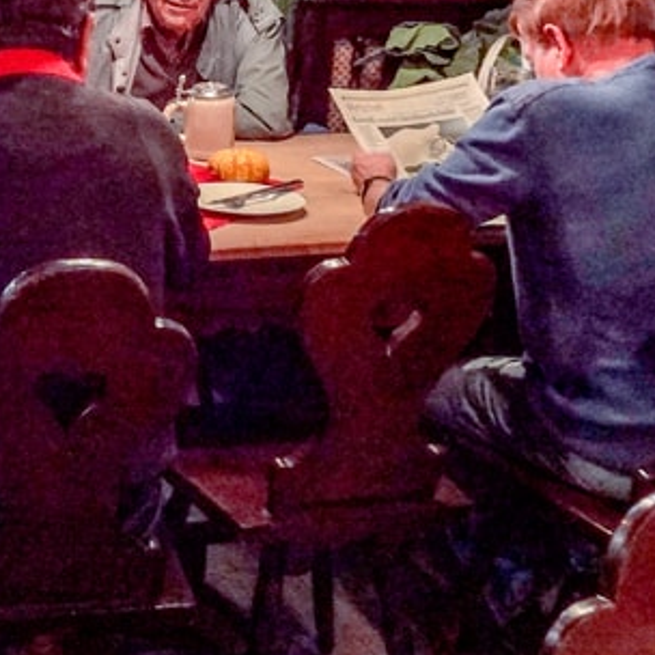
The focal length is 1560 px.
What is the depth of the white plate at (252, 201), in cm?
264.5
